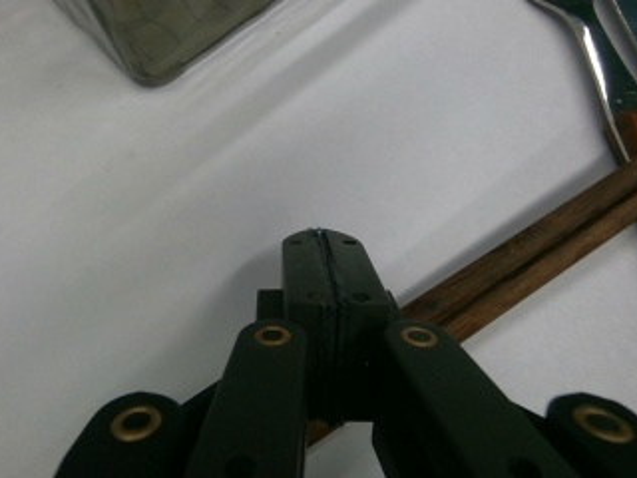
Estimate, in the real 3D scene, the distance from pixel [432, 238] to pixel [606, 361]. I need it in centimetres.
5.0
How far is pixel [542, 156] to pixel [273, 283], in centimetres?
8.5
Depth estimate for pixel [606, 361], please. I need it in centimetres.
11.2
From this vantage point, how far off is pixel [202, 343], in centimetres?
11.0
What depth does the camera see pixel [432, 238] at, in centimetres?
12.1
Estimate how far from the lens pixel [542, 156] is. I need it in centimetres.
13.0
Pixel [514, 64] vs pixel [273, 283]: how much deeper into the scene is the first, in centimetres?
2.5
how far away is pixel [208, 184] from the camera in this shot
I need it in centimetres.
12.5
